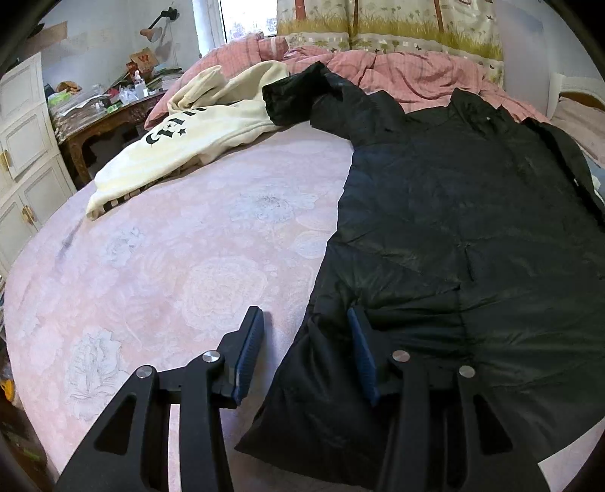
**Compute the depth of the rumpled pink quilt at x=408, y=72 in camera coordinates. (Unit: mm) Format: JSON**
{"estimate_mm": 453}

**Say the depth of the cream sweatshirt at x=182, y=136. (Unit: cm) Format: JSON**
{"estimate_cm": 33.1}

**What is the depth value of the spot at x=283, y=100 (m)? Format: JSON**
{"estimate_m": 0.399}

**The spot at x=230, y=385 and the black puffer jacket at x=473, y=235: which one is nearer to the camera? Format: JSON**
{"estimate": "spot at x=230, y=385"}

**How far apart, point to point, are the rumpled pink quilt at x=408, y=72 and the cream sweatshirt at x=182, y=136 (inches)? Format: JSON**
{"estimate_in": 23.9}

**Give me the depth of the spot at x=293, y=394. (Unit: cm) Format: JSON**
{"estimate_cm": 8.4}

